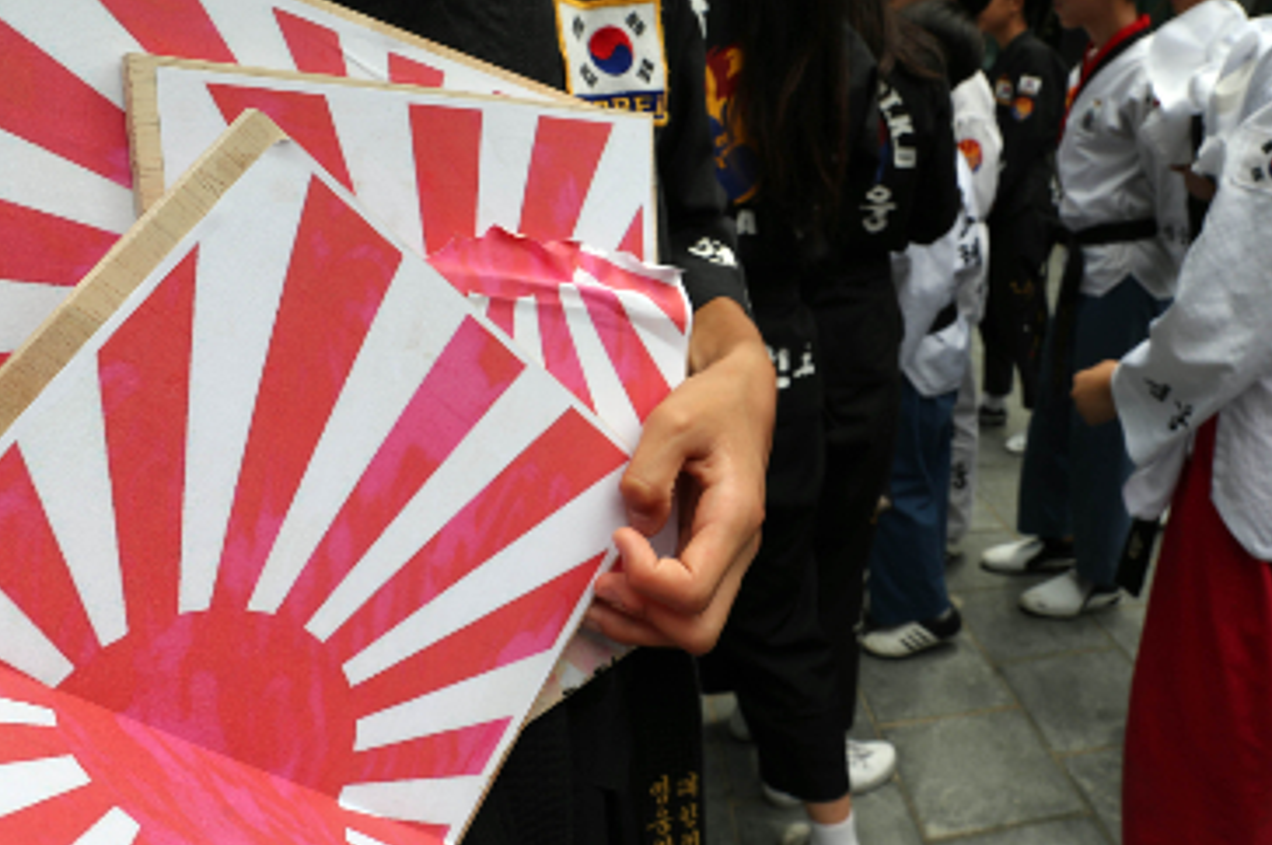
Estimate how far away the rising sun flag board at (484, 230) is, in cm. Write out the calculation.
Opposite edges: (125, 59), (687, 343)
Actual size ≈ 37.4 cm
Apparent size = √((687 - 125)² + (343 - 59)²) = 630 px
Focal length ≈ 1020 px
Depth = focal length · actual size / apparent size = 1020 · 37.4 / 630 = 60.6 cm
